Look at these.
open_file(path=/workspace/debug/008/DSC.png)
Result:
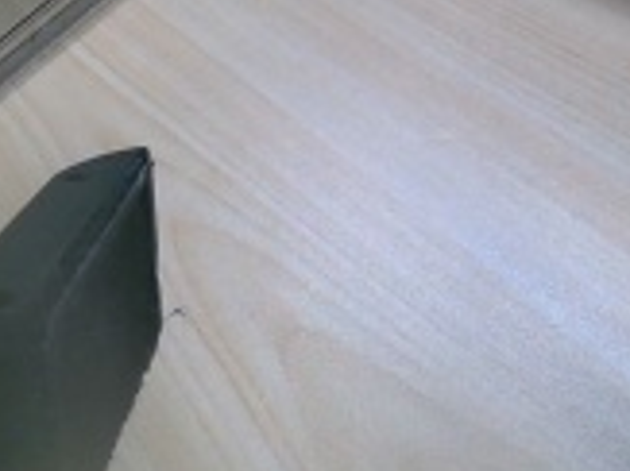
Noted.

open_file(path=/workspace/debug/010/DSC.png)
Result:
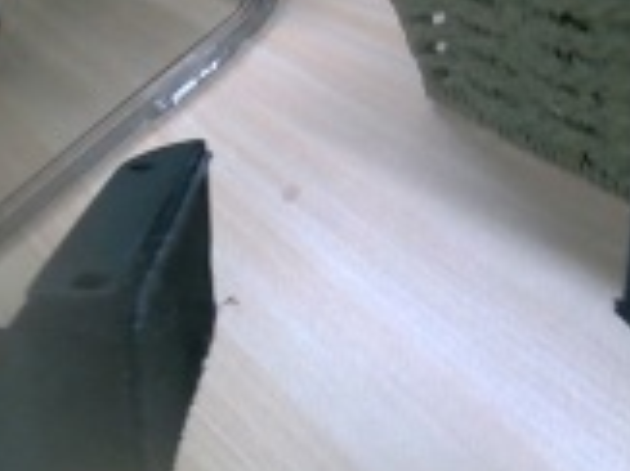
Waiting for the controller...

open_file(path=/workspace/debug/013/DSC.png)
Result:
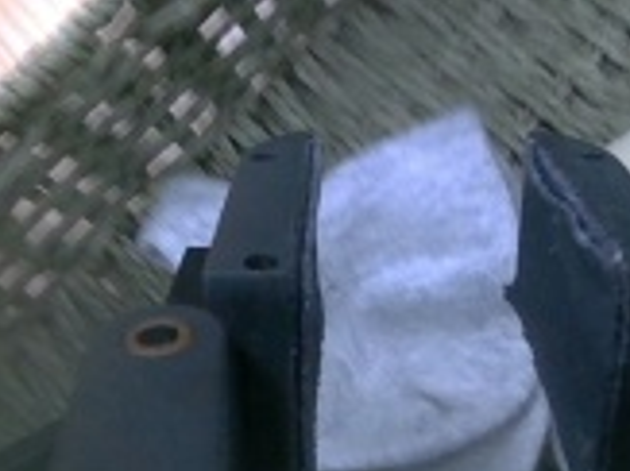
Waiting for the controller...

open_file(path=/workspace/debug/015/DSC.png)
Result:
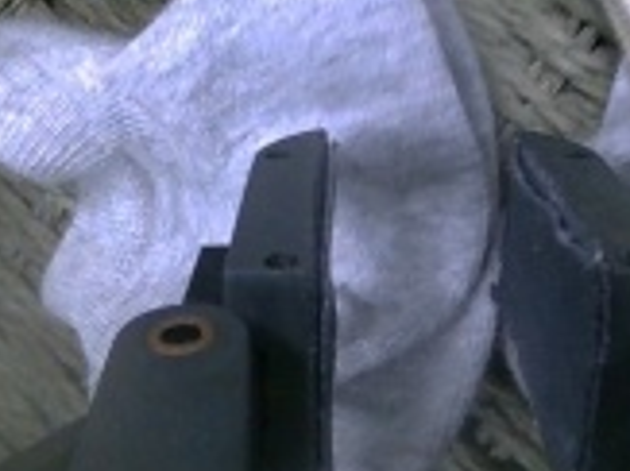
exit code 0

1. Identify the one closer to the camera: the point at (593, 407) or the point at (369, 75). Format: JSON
{"value": "point at (593, 407)"}
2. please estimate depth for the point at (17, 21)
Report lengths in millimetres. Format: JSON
{"value_mm": 143}
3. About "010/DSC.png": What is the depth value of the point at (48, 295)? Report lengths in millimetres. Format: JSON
{"value_mm": 72}
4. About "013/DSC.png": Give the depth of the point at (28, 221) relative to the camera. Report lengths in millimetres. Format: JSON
{"value_mm": 176}
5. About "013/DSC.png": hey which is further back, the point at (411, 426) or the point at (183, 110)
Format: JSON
{"value": "point at (183, 110)"}
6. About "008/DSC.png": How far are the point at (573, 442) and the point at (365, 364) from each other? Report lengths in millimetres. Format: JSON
{"value_mm": 41}
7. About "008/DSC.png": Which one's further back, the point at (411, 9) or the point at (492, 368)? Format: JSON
{"value": "point at (411, 9)"}
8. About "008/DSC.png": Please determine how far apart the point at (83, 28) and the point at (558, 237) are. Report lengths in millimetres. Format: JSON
{"value_mm": 164}
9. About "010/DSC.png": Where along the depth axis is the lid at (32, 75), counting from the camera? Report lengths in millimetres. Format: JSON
{"value_mm": 352}
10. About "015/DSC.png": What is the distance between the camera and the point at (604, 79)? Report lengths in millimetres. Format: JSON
{"value_mm": 122}
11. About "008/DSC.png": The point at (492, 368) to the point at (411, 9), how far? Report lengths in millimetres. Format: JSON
{"value_mm": 98}
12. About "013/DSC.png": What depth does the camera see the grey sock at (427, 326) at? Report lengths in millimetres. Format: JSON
{"value_mm": 163}
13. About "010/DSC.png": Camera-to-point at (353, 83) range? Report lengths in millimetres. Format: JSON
{"value_mm": 276}
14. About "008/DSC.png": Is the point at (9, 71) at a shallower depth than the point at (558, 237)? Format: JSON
{"value": false}
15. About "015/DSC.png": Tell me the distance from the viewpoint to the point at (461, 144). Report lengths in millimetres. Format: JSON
{"value_mm": 98}
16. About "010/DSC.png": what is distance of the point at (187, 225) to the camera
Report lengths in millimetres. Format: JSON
{"value_mm": 89}
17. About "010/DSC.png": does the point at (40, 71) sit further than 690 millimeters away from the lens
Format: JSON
{"value": false}
